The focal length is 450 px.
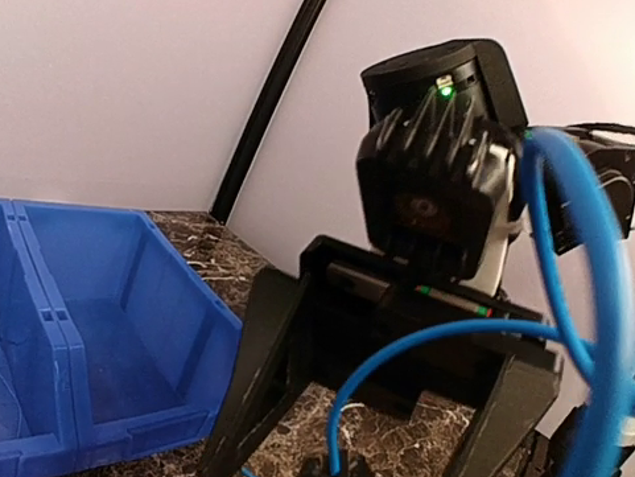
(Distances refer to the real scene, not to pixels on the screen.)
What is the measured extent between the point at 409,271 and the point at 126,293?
396mm

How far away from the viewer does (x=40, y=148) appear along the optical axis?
57.2 centimetres

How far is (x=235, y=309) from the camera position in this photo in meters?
0.602

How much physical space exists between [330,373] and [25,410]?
260 millimetres

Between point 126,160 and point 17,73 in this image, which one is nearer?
point 17,73

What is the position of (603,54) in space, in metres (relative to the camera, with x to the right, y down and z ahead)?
(0.429, -0.275, 0.547)

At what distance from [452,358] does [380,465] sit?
335 mm

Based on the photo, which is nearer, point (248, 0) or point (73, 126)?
point (73, 126)

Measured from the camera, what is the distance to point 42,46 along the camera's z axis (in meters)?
0.497

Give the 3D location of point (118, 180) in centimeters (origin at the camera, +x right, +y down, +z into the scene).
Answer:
(-33.9, -9.8, 71.7)

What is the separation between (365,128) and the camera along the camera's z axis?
780 millimetres

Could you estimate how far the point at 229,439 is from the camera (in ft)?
0.424

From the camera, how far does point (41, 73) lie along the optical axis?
51.7 cm

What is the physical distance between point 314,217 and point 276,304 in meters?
0.684

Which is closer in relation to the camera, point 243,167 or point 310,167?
point 310,167

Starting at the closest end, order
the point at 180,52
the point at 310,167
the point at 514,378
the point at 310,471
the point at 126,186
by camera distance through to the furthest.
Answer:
the point at 310,471 → the point at 514,378 → the point at 180,52 → the point at 126,186 → the point at 310,167

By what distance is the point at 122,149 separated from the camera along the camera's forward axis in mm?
693

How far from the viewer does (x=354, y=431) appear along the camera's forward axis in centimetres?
47.1

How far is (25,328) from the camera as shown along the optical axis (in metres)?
0.275

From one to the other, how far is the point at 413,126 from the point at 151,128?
2.299 ft

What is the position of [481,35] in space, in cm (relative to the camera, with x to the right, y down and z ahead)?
(26.6, -33.1, 65.5)

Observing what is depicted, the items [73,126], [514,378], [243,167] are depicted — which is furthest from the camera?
[243,167]

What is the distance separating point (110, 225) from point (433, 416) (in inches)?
18.20
